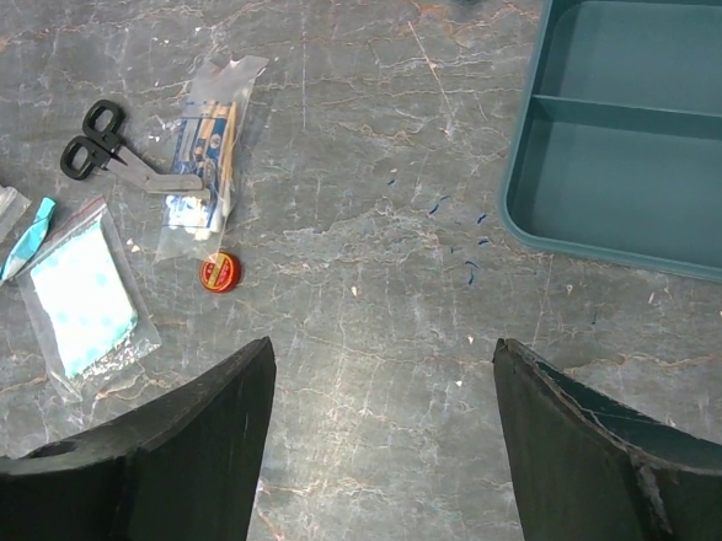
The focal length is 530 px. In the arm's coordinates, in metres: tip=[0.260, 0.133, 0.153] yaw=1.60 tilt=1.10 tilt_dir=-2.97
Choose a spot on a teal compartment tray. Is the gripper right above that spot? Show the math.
Teal compartment tray: at (711, 164)
Going straight down, the gripper lands at: (459, 370)
Offset right in the image ≈ 0.132 m
Offset up in the image ≈ 0.100 m
Image right, in the arm's axes = (cos(yaw), sin(yaw)) = (cos(1.60), sin(1.60)) = (-0.029, 1.000)
Image up, in the arm's axes = (-sin(yaw), cos(yaw)) = (-1.000, -0.029)
Move = offset right × image right + offset up × image up = 0.132 × (-0.029, 1.000) + 0.100 × (-1.000, -0.029) = (-0.104, 0.129) m
Goal = tip + move = (0.260, 0.133) + (-0.104, 0.129) = (0.156, 0.262) m
Distance to move = √((-0.104)² + 0.129²) = 0.166 m
Lined up (within 0.02 m)? 0.166 ≥ 0.02, so no
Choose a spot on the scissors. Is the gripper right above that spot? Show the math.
Scissors: at (110, 157)
Going straight down, the gripper lands at: (459, 370)
Offset right in the image ≈ -0.238 m
Offset up in the image ≈ 0.149 m
Image right, in the arm's axes = (cos(yaw), sin(yaw)) = (cos(1.60), sin(1.60)) = (-0.029, 1.000)
Image up, in the arm's axes = (-sin(yaw), cos(yaw)) = (-1.000, -0.029)
Move = offset right × image right + offset up × image up = -0.238 × (-0.029, 1.000) + 0.149 × (-1.000, -0.029) = (-0.142, -0.242) m
Goal = tip + move = (0.260, 0.133) + (-0.142, -0.242) = (0.118, -0.109) m
Distance to move = √((-0.142)² + (-0.242)²) = 0.281 m
Lined up (within 0.02 m)? 0.281 ≥ 0.02, so no
